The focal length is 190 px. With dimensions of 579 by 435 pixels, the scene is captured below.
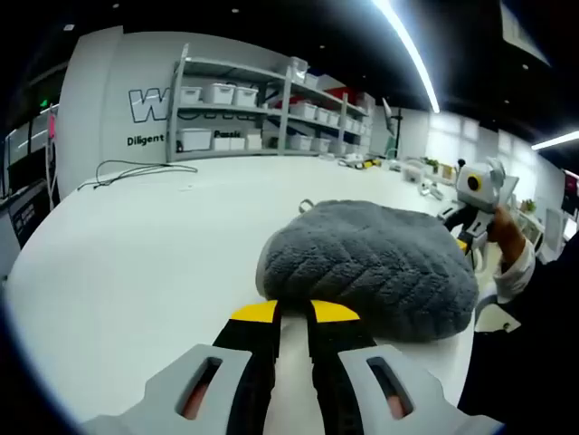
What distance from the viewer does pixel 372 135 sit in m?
5.17

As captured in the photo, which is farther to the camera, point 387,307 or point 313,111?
point 313,111

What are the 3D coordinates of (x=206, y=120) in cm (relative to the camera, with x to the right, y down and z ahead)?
(-123.3, -139.2, 232.5)

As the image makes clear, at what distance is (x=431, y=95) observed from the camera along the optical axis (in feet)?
9.46

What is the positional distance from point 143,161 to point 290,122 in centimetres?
266.9

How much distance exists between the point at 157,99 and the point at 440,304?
2.93m

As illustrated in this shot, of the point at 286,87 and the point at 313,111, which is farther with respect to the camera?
the point at 313,111

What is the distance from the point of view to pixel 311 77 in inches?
101.85

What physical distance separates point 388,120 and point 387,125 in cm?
5.7

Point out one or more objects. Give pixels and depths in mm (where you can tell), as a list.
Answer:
- folded grey plush towel (372, 258): 114 mm
- white table (127, 254)
- black cable (136, 169)

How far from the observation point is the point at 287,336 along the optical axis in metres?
0.12

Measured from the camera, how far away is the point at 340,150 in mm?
3743

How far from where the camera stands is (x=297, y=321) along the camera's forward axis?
0.450ft

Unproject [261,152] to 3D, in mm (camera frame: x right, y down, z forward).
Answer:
(-435, -889, 2542)

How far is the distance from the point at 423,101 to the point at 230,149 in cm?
537.0

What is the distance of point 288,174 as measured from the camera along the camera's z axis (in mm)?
708

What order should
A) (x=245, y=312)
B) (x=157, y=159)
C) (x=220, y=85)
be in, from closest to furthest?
(x=245, y=312) < (x=220, y=85) < (x=157, y=159)

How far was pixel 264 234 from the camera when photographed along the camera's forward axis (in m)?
0.27
